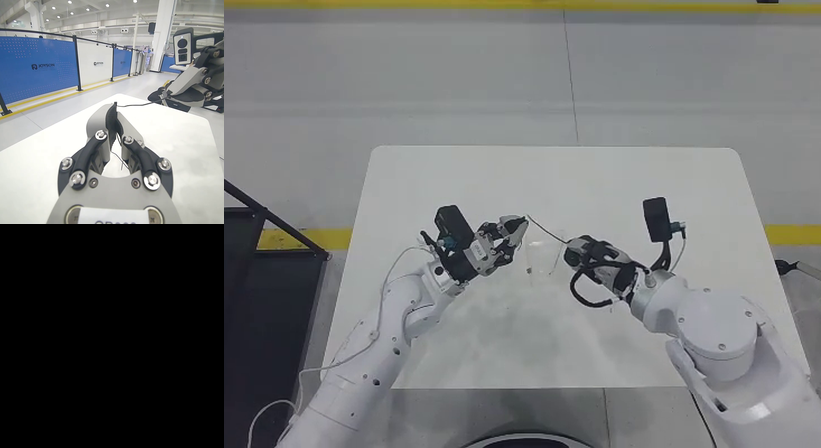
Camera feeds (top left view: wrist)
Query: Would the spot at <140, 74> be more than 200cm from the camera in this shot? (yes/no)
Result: yes
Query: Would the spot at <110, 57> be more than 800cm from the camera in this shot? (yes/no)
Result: no
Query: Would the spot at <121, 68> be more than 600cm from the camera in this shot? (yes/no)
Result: no
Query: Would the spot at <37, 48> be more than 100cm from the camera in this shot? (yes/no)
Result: yes
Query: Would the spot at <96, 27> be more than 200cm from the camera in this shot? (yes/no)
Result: yes
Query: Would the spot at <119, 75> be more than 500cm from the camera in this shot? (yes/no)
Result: no
